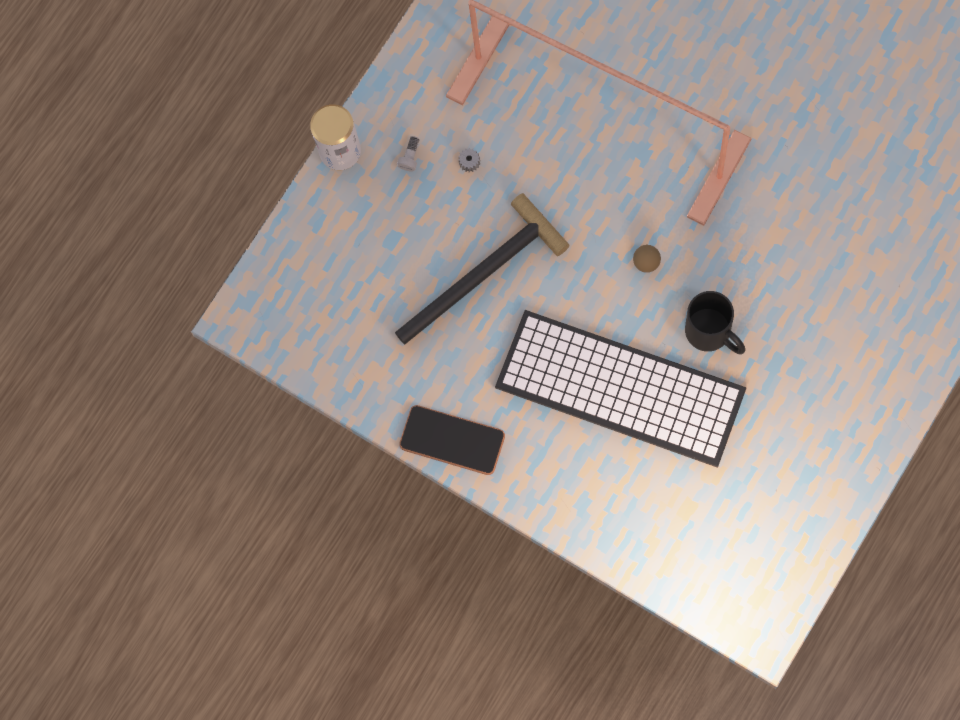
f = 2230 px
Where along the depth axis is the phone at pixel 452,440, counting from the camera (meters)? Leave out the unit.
3.38
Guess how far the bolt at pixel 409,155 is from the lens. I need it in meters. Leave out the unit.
3.49
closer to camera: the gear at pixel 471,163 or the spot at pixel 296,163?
gear at pixel 471,163
